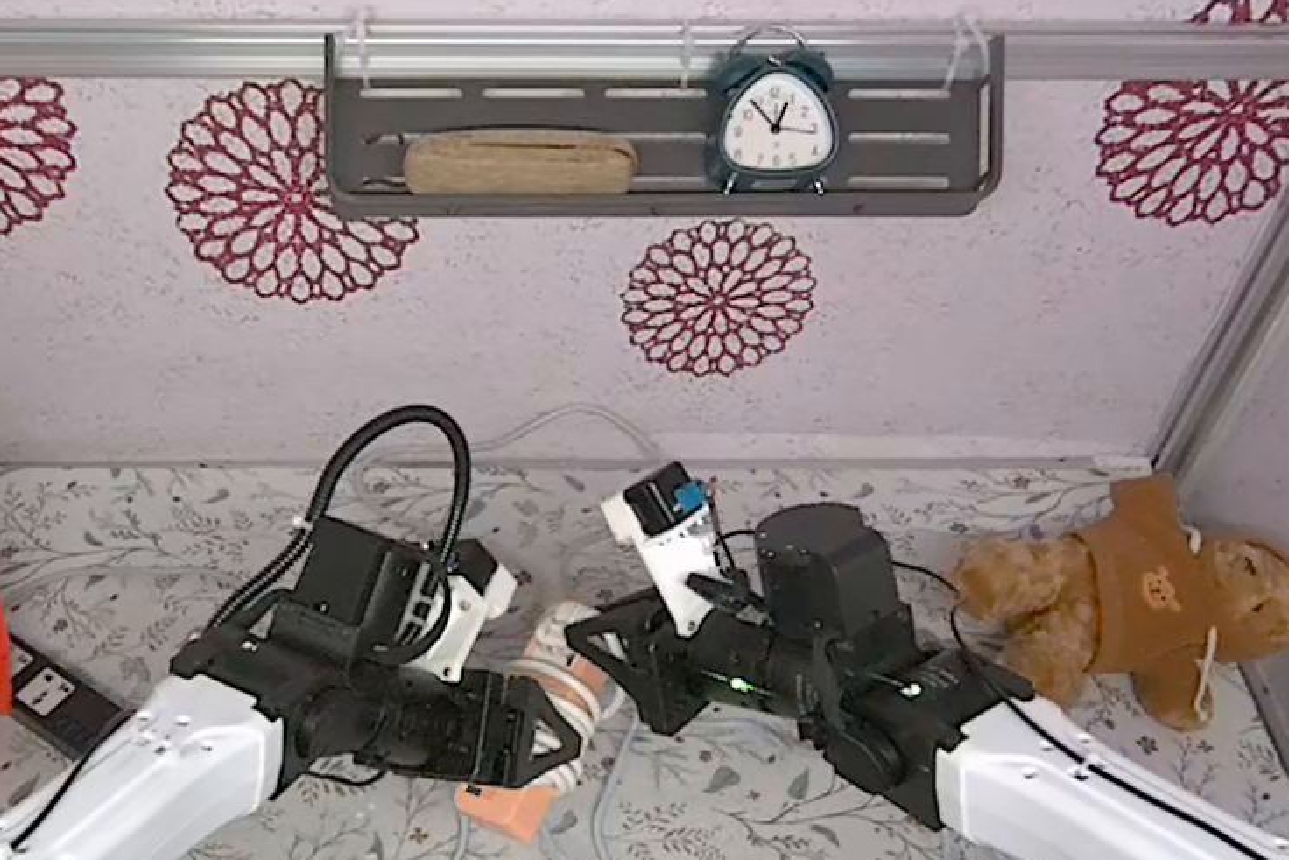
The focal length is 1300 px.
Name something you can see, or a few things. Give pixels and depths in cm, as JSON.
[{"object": "teal alarm clock", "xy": [773, 137], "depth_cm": 91.7}, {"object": "tan pouch on shelf", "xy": [435, 163], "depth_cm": 89.7}]
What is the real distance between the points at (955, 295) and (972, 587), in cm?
29.6
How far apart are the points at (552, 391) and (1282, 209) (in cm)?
62.4
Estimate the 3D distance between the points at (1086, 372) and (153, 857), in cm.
101.1
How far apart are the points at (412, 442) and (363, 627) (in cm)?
58.1
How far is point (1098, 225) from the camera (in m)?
1.09
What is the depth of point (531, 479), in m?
1.25
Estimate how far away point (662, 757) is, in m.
1.04
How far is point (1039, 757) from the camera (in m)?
0.58
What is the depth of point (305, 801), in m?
1.01
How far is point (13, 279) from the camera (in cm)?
111.4
